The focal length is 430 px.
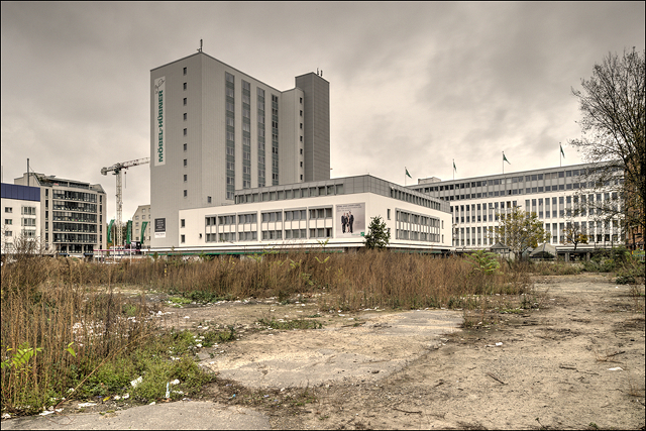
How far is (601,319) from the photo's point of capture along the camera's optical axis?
7.86 meters

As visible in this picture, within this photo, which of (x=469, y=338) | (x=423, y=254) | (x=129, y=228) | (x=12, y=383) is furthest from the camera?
(x=129, y=228)

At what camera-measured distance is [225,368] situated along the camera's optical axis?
18.1 ft

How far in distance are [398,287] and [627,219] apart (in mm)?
18174

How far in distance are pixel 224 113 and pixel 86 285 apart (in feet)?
246

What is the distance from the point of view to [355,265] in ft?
48.5

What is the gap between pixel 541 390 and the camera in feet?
14.0

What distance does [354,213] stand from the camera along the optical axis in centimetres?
5594

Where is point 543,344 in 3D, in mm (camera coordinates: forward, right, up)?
(6109, 3126, -1831)

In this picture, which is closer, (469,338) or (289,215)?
(469,338)

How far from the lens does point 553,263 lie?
26.8m

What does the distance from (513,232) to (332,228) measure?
22994 mm

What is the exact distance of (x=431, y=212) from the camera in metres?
72.9

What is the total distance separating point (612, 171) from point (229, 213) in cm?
5376

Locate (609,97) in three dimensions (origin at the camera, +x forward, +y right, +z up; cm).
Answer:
(2292, 1522, 628)

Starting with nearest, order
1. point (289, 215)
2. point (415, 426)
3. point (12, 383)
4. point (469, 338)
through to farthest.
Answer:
1. point (415, 426)
2. point (12, 383)
3. point (469, 338)
4. point (289, 215)

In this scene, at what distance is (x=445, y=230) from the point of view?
259ft

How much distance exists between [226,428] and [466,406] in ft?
7.03

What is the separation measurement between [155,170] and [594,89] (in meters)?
70.5

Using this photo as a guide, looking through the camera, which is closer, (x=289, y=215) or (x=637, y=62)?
(x=637, y=62)

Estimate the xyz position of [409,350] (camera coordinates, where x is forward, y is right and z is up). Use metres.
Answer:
(6.16, 1.23, -1.93)

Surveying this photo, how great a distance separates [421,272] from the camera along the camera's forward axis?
12.9m

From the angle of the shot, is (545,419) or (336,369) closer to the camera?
(545,419)
